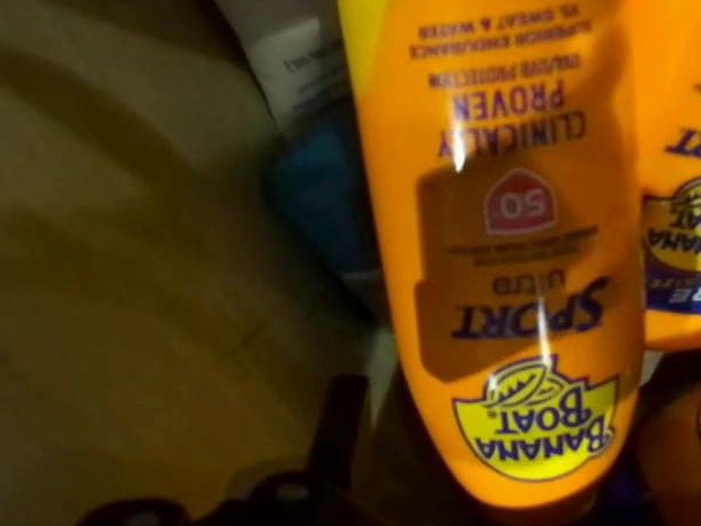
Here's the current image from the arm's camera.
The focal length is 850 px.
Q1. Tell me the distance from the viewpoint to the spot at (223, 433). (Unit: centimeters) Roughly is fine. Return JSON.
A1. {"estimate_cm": 18}

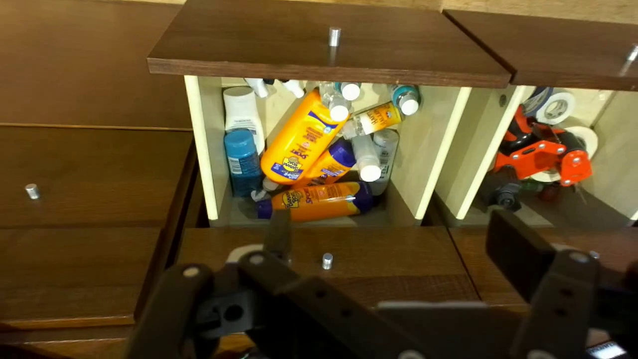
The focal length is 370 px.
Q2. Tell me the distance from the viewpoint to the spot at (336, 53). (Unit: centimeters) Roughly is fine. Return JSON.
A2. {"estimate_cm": 37}

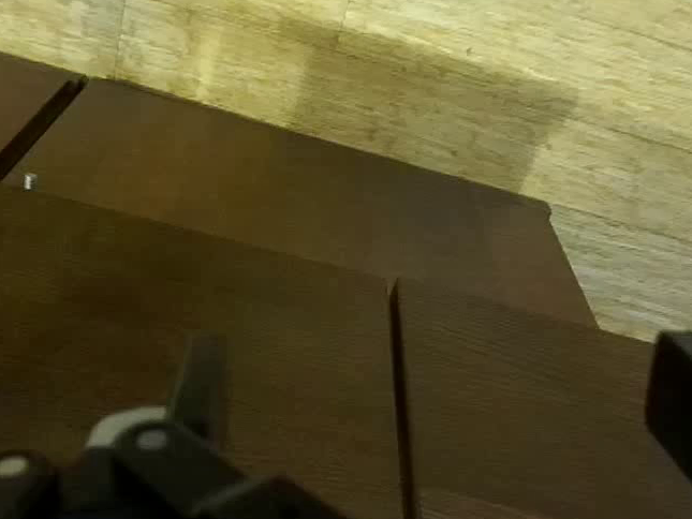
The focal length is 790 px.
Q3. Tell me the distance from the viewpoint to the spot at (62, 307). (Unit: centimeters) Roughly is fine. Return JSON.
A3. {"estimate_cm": 35}

